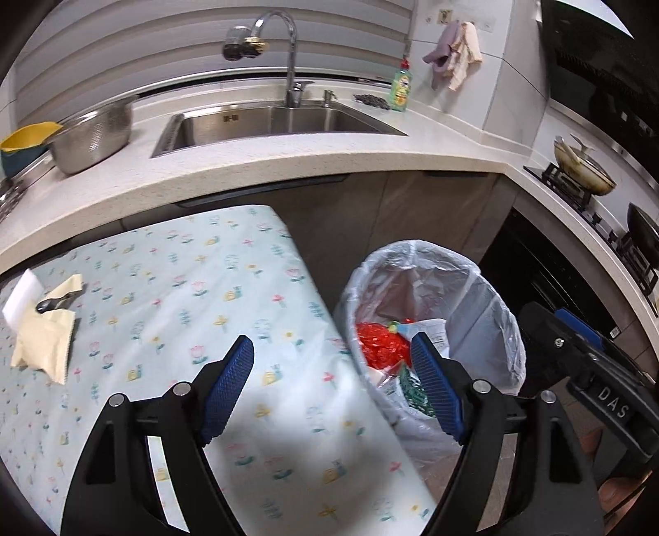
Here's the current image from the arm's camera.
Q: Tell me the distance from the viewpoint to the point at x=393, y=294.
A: ~37.8 centimeters.
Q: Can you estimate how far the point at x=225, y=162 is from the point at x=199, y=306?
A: ~21.5 centimeters.
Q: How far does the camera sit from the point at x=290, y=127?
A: ~73.6 centimeters.
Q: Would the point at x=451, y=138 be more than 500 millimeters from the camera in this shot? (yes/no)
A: Yes.
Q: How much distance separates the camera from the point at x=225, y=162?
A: ~32.6 centimeters.
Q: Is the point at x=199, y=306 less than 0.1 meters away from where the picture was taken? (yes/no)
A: No.
